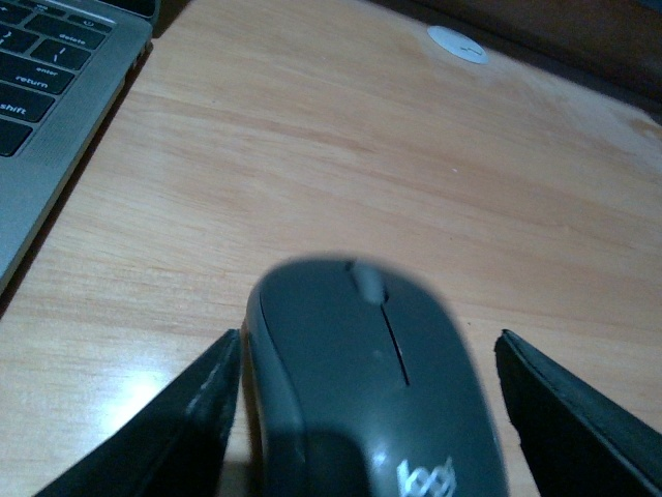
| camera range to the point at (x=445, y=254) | 192 mm |
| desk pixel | (x=310, y=155) |
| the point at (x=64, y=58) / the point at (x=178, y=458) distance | 178 mm |
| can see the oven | nope |
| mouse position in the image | (x=363, y=403) |
